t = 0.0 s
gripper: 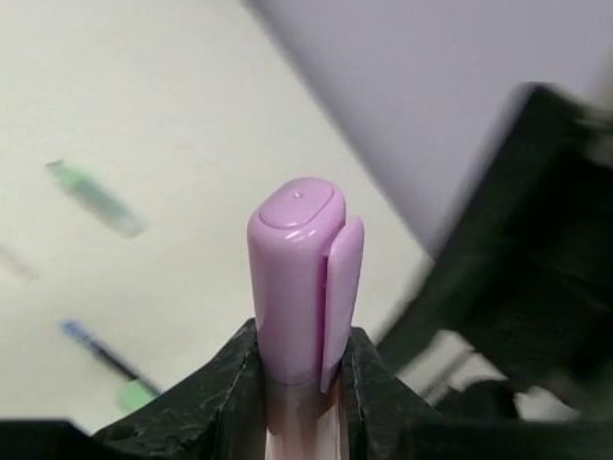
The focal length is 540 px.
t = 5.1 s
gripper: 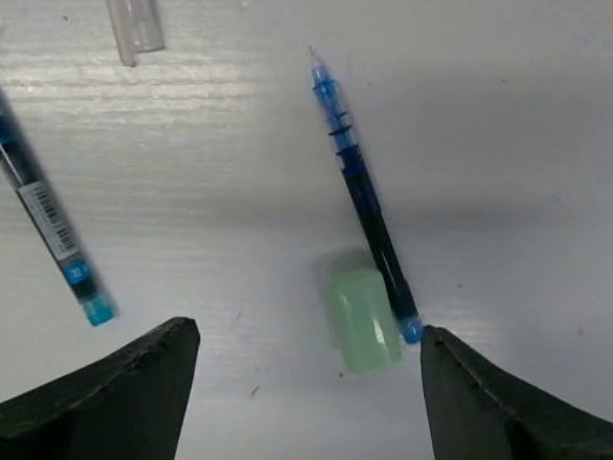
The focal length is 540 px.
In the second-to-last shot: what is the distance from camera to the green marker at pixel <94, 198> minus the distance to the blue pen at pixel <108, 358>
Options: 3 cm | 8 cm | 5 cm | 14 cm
8 cm

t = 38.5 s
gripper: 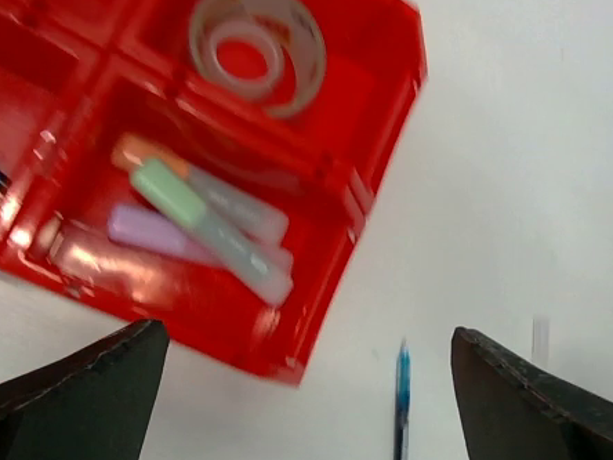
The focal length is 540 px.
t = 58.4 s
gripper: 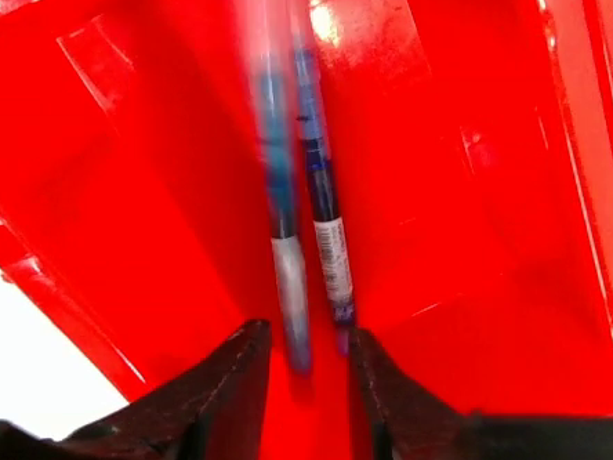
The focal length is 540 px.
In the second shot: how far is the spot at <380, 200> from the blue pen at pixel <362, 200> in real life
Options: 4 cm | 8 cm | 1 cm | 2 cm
1 cm

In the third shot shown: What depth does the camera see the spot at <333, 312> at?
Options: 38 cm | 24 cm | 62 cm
38 cm

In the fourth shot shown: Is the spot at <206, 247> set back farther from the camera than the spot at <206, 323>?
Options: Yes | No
Yes

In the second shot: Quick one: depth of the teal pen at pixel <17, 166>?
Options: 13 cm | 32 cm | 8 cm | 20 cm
20 cm

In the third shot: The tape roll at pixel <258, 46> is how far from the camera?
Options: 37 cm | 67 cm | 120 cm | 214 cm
37 cm

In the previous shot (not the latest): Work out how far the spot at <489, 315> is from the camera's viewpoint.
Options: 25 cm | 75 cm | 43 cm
43 cm

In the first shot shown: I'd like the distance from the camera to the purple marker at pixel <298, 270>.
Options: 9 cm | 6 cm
9 cm

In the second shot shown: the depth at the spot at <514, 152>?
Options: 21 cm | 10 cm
21 cm

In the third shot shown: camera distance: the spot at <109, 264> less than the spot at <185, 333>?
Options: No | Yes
No

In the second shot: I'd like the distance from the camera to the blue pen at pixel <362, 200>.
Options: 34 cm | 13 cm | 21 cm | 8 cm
21 cm

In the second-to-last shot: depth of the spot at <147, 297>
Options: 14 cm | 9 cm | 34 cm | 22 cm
34 cm

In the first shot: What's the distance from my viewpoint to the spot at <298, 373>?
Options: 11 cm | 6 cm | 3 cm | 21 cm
11 cm

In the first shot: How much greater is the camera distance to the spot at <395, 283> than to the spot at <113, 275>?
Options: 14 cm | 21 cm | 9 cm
21 cm

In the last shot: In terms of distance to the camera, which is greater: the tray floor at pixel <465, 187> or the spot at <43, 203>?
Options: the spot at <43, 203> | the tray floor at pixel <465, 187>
the tray floor at pixel <465, 187>

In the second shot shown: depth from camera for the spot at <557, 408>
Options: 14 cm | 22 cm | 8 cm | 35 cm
8 cm

